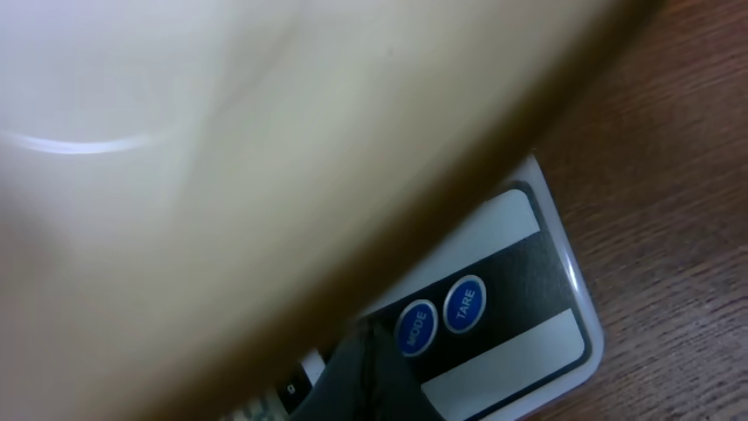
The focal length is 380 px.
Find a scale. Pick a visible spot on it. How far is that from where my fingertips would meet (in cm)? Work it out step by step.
Where the fingertips would meet: at (371, 346), depth ≈ 9.5 cm
Scale: at (486, 315), depth ≈ 10.3 cm
Ahead = object depth - fingertip depth = 10.3 - 9.5 = 0.8 cm
Right of the fingertips ≈ 3.1 cm
Down from the fingertips ≈ -0.6 cm
Total distance = sqrt(ahead^2 + right^2 + down^2) = sqrt(0.8^2 + 3.1^2 + (-0.6)^2) = 3.3 cm
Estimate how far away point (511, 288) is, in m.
0.10
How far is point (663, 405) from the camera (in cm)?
12.6
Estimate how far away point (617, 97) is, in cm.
13.1
